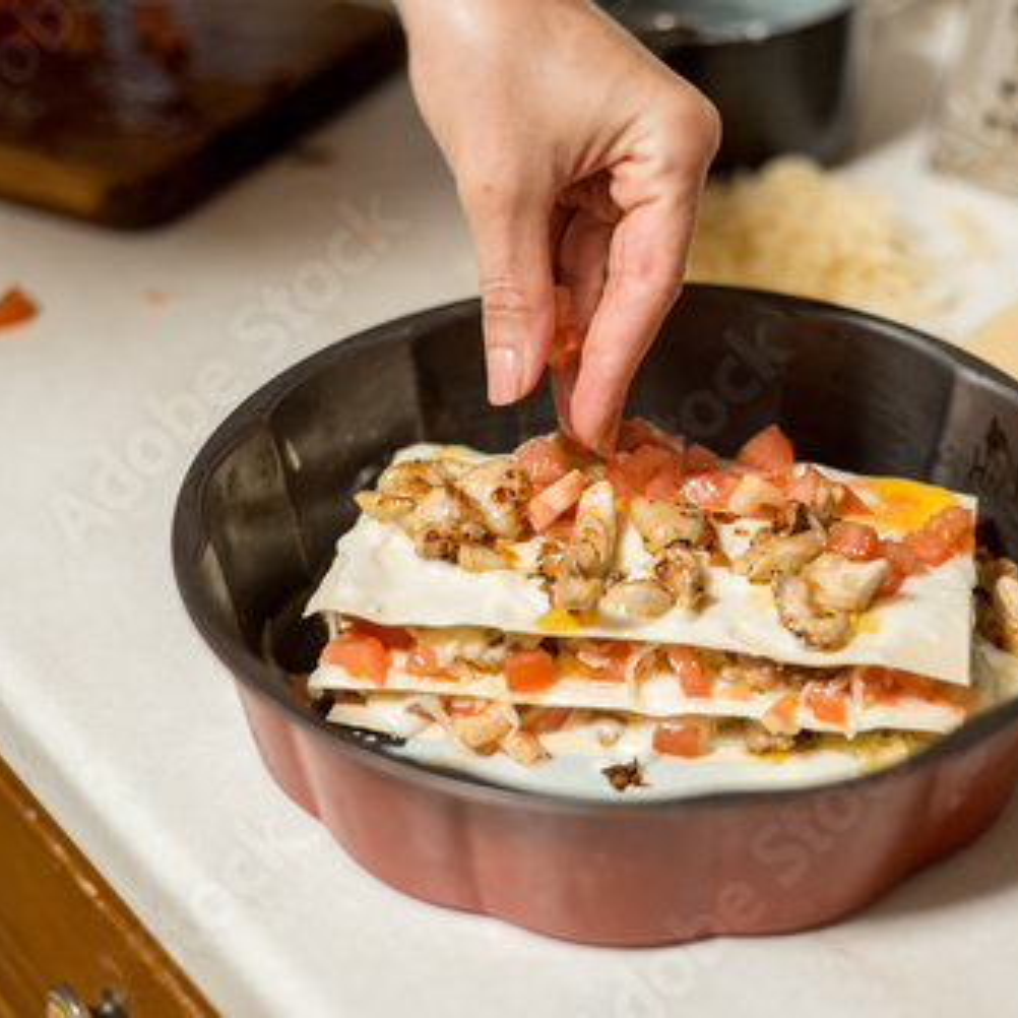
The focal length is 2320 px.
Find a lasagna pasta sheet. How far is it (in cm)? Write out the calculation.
Position in the image: (717, 623)
Edge pixels: (327, 580), (967, 605)
Apparent size = √((967 − 327)² + (605 − 580)²) = 640 px
True size ≈ 17.3 cm
Distance = focal length × true size / apparent size = 2320 × 17.3 / 640 = 62.7 cm
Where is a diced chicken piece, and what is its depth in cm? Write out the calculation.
Position in the image: (586, 550)
Edge pixels: (574, 611), (605, 483)
Apparent size = √((605 − 574)² + (611 − 483)²) = 132 px
True size ≈ 3.5 cm
Distance = focal length × true size / apparent size = 2320 × 3.5 / 132 = 61.5 cm
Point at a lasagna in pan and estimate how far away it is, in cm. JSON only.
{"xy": [662, 611], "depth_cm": 61.7}
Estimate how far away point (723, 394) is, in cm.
72.0
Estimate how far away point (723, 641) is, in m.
0.612
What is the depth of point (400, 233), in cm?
88.1
